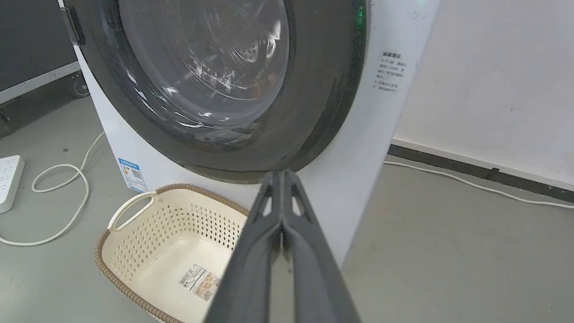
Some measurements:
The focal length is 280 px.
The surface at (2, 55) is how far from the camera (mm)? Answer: It's roughly 845 millimetres from the lens.
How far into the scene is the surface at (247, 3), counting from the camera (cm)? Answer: Around 38.3 centimetres.
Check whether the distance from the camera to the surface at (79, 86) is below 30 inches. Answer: No
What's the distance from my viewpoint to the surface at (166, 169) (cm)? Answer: Close to 63.0 centimetres.
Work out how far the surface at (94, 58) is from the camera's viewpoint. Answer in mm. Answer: 469 millimetres or so.
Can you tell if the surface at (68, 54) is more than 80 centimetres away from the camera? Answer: Yes
